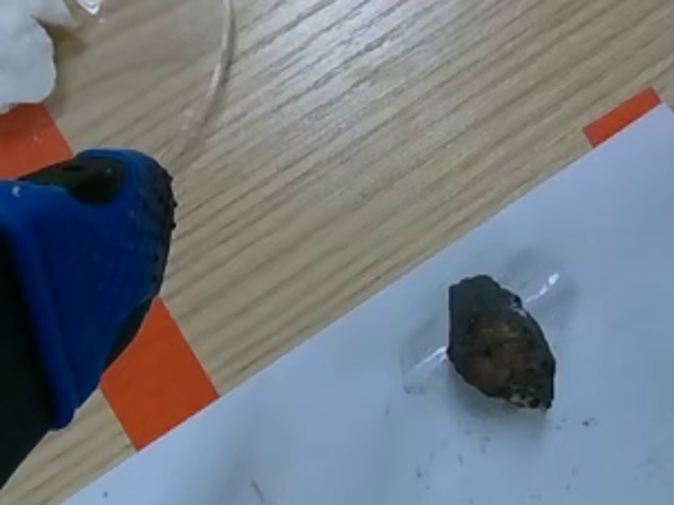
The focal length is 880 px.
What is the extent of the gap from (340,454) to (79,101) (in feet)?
0.313

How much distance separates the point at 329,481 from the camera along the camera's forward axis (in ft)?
0.607

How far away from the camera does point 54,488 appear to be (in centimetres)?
18.9

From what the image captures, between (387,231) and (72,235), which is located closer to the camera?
(72,235)

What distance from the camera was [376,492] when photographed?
18.4cm

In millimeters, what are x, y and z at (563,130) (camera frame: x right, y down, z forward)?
(51, -27, 191)

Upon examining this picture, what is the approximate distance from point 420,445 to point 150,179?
98 mm

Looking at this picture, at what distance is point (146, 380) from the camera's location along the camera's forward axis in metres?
0.190

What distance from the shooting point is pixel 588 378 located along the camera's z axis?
0.603 feet

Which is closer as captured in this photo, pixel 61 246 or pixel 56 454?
pixel 61 246

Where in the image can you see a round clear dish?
(130, 81)

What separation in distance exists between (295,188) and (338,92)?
0.024m

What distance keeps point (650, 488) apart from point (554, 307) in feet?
0.138

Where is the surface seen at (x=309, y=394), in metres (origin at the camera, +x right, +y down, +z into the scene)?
(-0.005, 0.029, 0.187)

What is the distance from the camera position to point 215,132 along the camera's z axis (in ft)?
0.643

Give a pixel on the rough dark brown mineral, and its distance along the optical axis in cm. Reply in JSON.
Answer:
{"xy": [496, 342], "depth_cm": 17.4}

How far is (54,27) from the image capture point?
19.6 cm

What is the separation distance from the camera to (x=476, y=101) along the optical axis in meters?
0.193

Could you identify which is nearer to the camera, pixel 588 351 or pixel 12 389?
pixel 12 389
